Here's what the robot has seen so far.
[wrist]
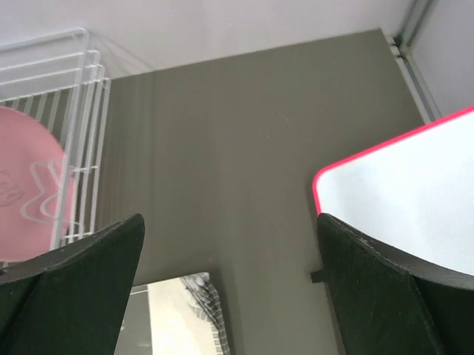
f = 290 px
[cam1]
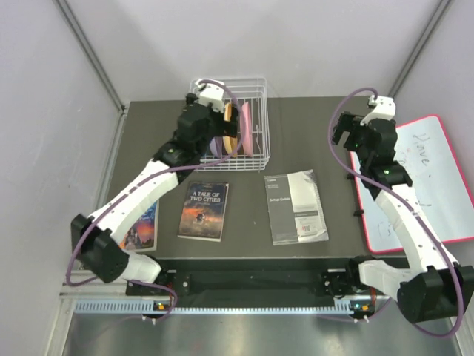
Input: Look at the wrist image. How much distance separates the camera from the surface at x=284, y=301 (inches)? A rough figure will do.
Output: approx. 14 inches
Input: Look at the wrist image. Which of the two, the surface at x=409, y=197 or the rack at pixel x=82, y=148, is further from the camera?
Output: the rack at pixel x=82, y=148
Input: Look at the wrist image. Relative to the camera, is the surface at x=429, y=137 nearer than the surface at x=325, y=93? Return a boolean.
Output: true
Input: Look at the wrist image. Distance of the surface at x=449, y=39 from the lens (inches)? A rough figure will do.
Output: approx. 17 inches
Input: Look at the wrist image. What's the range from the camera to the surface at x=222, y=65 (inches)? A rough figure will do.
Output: approx. 21 inches
